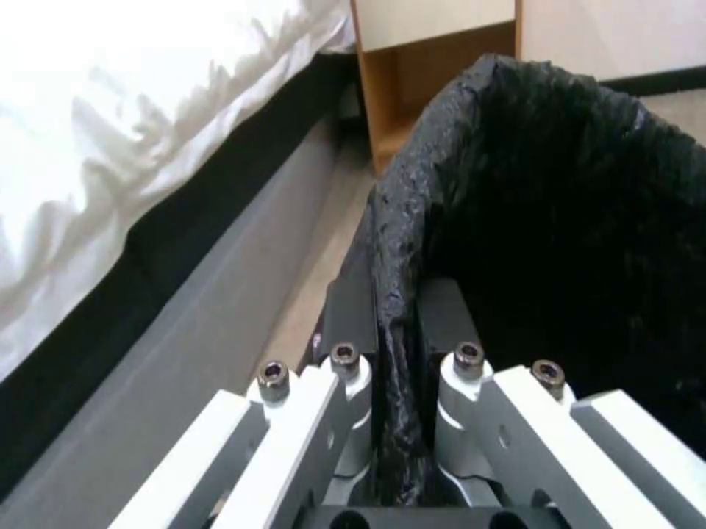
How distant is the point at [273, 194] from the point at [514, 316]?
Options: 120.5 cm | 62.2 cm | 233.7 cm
62.2 cm
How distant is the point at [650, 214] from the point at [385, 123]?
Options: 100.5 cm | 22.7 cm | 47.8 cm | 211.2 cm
100.5 cm
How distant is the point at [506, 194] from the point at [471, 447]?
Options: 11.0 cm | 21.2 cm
11.0 cm
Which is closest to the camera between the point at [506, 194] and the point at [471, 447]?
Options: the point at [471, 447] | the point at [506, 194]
the point at [471, 447]
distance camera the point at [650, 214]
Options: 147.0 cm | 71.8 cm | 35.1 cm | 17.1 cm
17.1 cm
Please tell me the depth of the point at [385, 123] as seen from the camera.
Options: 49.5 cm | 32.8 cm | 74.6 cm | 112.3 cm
112.3 cm
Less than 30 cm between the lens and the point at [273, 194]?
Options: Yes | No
No
